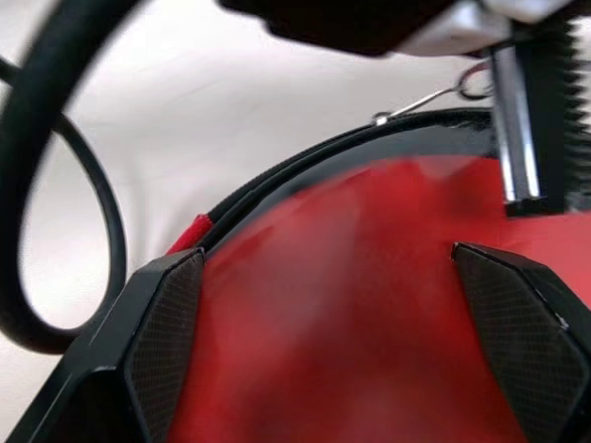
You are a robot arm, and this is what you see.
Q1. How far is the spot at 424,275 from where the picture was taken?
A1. 10.1cm

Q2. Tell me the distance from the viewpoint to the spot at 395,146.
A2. 12.1cm

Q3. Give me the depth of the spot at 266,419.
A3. 8.2cm

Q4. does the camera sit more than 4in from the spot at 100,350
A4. no

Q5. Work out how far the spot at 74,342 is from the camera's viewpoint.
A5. 6.1cm

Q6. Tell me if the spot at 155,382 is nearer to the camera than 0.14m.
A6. yes

